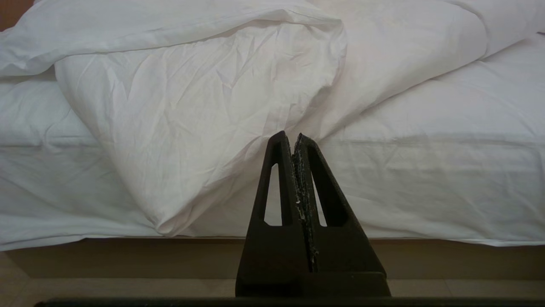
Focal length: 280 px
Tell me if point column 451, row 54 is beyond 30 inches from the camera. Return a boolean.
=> False
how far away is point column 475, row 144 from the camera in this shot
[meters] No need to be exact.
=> About 0.43 meters
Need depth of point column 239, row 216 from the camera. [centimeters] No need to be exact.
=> About 50 centimeters
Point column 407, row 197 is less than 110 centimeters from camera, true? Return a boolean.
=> True
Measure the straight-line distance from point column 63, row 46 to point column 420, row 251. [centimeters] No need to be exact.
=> About 85 centimeters
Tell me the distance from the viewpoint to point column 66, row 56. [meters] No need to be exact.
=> About 0.45 meters
